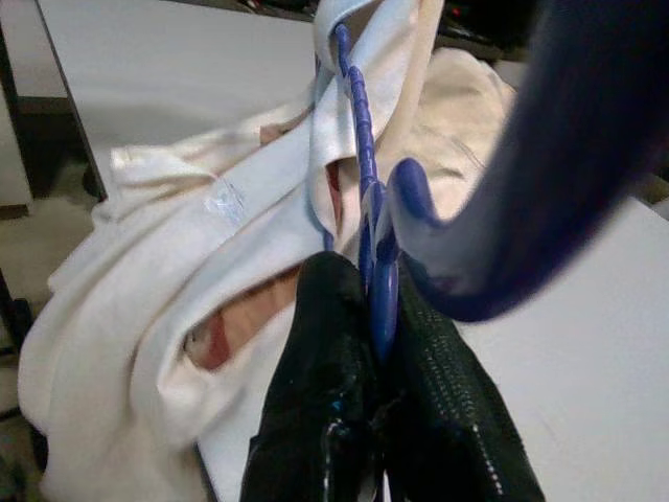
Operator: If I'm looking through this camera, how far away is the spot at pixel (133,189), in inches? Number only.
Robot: 10
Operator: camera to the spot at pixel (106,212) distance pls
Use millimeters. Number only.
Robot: 259
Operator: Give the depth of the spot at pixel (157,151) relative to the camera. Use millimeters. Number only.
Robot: 264
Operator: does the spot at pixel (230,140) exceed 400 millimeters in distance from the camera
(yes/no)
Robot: No
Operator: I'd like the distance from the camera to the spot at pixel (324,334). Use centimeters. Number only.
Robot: 7
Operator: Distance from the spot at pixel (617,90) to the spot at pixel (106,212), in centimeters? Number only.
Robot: 28
